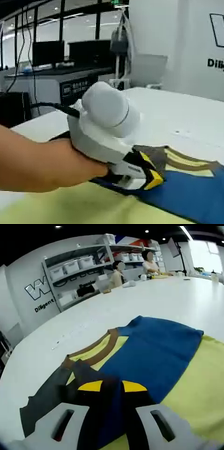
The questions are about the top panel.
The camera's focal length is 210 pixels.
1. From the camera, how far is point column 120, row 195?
31.6 centimetres.
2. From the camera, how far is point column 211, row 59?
243.2 centimetres.
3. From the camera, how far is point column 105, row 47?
331.9 centimetres.
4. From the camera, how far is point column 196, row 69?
256.5 centimetres.
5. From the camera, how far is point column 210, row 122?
67.2 centimetres.
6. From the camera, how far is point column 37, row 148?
19.7 centimetres.
